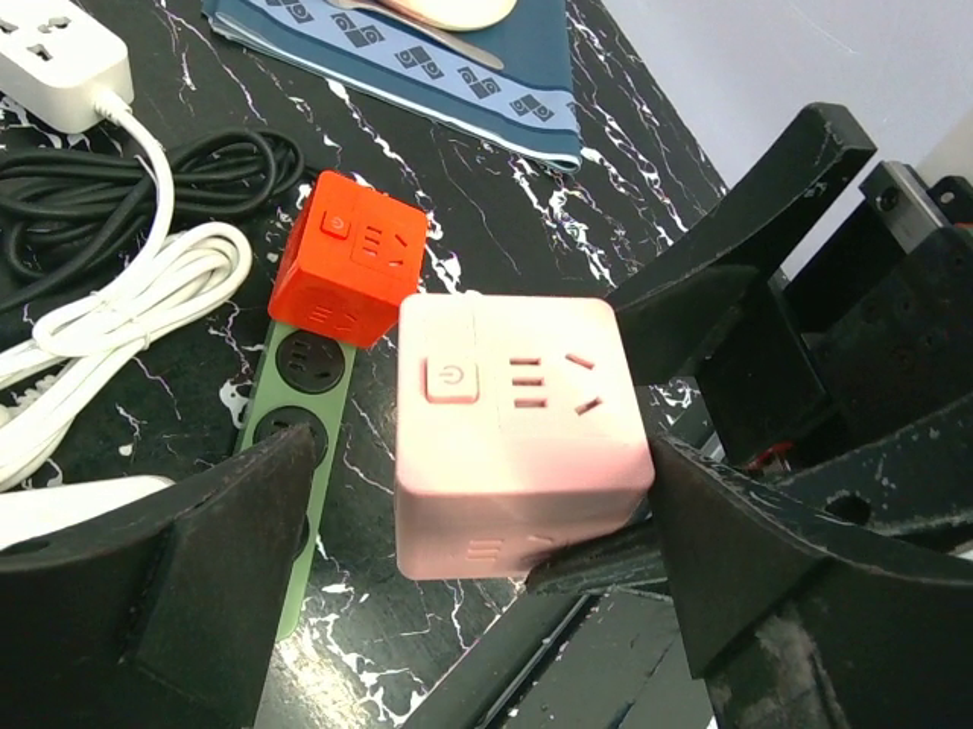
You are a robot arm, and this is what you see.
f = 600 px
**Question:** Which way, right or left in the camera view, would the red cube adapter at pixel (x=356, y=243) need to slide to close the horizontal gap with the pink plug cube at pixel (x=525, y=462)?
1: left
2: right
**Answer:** 2

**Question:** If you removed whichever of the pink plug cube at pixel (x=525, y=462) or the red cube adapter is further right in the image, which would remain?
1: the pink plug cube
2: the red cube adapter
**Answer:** 2

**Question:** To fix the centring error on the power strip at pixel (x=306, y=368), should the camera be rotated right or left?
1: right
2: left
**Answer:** 2

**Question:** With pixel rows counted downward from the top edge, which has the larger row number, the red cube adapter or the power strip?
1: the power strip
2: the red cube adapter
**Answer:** 1

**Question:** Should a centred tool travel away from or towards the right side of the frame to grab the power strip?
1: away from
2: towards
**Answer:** 1

